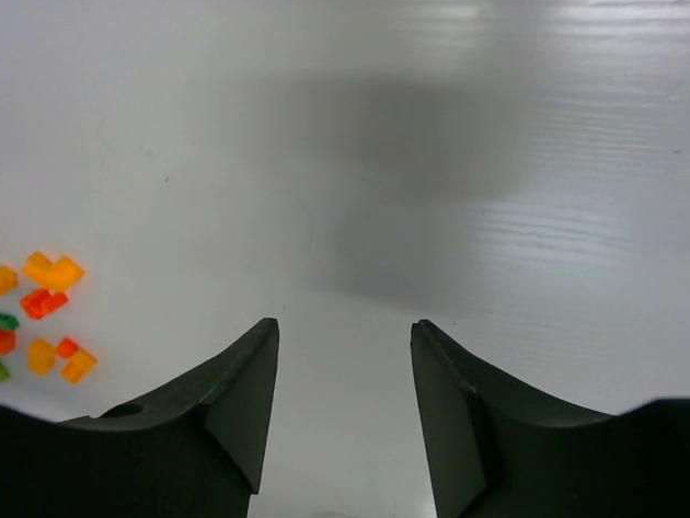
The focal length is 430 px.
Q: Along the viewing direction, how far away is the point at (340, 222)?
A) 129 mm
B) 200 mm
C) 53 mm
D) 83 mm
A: B) 200 mm
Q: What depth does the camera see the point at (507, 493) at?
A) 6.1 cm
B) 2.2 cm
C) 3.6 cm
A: A) 6.1 cm
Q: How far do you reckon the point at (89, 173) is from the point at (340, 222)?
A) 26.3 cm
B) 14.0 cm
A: B) 14.0 cm
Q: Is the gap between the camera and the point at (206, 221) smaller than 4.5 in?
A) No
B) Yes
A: A) No
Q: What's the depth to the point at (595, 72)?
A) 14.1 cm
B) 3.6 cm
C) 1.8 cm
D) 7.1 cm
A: A) 14.1 cm
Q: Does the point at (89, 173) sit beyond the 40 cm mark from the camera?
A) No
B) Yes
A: A) No
